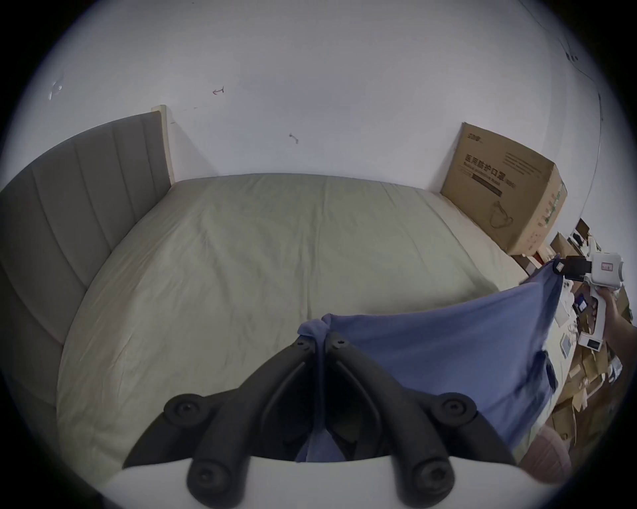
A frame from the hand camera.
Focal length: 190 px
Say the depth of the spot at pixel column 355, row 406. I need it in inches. 2.4 in.
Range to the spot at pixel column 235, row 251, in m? 0.379 m.
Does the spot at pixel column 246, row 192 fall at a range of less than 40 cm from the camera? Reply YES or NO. NO.
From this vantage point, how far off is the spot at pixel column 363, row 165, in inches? 33.3 in.
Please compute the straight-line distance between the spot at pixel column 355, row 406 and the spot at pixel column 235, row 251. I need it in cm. 37.9 cm.
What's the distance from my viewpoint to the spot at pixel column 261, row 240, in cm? 41.9 cm.
